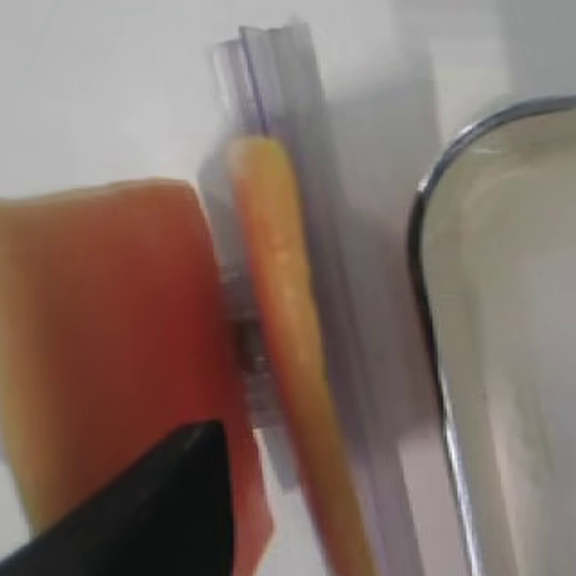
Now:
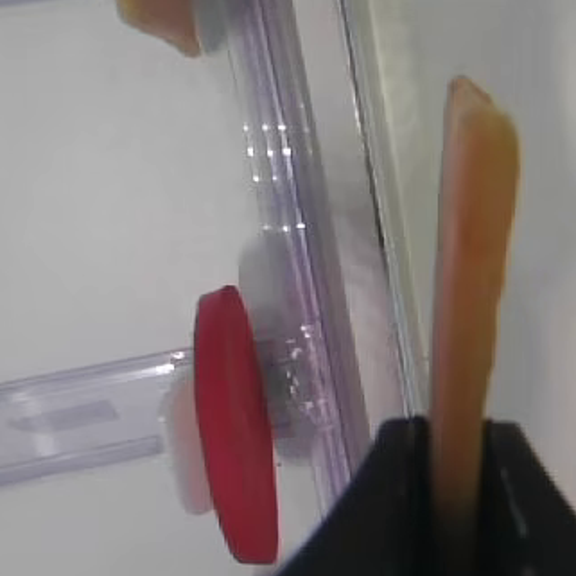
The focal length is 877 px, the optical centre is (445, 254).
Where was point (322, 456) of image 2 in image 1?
out of view
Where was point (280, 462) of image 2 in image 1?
out of view
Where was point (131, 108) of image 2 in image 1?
hidden
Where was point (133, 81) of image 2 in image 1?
hidden
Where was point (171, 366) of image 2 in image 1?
out of view
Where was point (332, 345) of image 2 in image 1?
out of view
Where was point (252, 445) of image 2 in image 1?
out of view
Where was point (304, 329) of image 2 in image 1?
out of view
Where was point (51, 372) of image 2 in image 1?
out of view
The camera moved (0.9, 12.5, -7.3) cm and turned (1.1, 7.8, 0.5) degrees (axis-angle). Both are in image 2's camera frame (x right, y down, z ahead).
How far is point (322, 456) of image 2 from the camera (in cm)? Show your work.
Match in image 1: out of view, so can't triangulate
Depth by eye ≈ 30.6 cm
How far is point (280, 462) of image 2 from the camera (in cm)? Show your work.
Match in image 1: out of view, so can't triangulate
Depth by eye ≈ 30.6 cm
